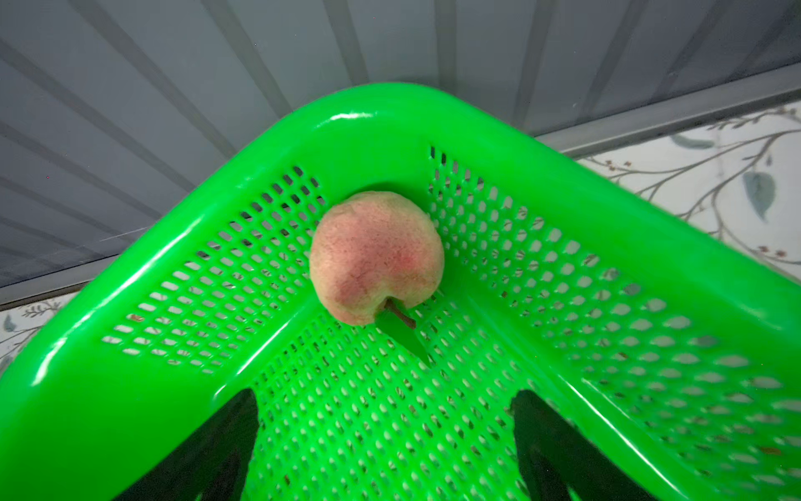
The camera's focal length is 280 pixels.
[request] would the pale peach at <376, 256> be more than 4 centimeters across
Reply YES or NO.
[reply] YES
[request] Depth to the green basket at <131, 369>, please. Reply in plain English.
[reply] Depth: 15 centimeters.
[request] Find the real distance, not the image one, between the green basket at <131, 369> and the pale peach at <376, 256>. Reply in plain English.
[reply] Around 14 centimeters, point to point.
